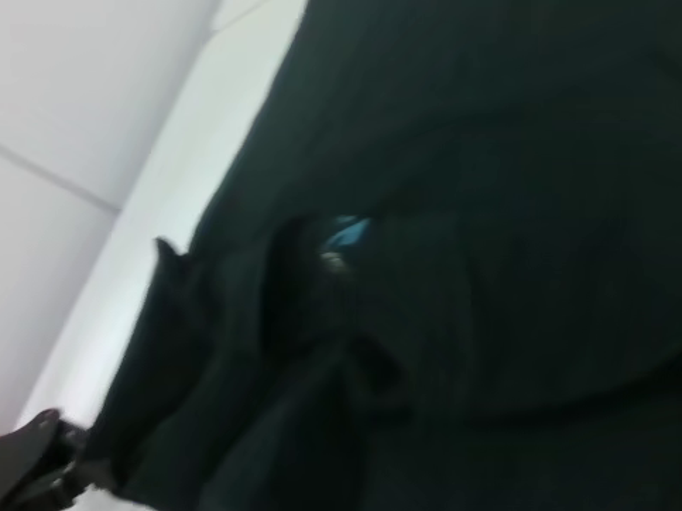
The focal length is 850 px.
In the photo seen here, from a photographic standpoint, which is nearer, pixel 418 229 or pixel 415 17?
pixel 418 229

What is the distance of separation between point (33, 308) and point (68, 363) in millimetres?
136

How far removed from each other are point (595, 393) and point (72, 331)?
65.5 centimetres

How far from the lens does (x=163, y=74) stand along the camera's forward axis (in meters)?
0.94

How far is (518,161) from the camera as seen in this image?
0.35 meters

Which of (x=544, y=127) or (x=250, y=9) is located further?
(x=250, y=9)

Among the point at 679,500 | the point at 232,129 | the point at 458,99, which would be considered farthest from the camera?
the point at 232,129

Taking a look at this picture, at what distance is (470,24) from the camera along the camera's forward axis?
1.433 ft

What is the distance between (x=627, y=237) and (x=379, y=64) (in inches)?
10.30

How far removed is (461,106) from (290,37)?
0.31 m

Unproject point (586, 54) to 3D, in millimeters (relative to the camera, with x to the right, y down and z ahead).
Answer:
(99, -81, 344)

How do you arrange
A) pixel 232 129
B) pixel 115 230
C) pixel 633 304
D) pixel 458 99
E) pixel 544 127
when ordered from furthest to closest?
pixel 115 230 > pixel 232 129 > pixel 458 99 > pixel 544 127 > pixel 633 304

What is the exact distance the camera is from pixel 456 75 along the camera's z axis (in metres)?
0.42

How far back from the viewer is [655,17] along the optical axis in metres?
0.32

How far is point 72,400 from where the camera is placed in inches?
28.11

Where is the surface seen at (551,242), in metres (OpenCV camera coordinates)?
(0.075, -0.005, 0.303)

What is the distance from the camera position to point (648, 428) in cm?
23.5

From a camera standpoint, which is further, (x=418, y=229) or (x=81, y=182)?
(x=81, y=182)

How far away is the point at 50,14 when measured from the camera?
0.88 m

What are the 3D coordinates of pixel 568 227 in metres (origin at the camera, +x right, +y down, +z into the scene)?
(0.081, -0.010, 0.301)

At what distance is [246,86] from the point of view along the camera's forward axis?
0.73 metres

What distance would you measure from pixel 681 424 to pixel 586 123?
0.14 metres

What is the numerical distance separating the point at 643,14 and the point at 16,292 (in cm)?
71.7
